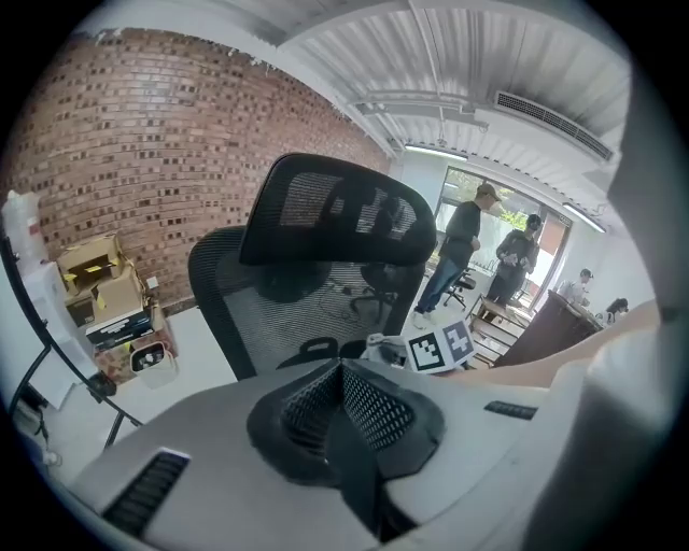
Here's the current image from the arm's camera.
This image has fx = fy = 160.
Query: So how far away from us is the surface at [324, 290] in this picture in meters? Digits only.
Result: 0.29
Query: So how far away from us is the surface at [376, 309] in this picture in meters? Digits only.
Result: 0.37
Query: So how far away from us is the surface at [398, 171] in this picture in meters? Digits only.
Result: 3.35
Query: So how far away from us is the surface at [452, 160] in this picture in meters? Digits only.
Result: 2.82
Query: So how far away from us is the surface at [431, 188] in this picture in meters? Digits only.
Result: 3.21
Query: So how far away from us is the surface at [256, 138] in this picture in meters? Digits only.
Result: 1.14
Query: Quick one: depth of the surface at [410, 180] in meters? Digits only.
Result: 3.31
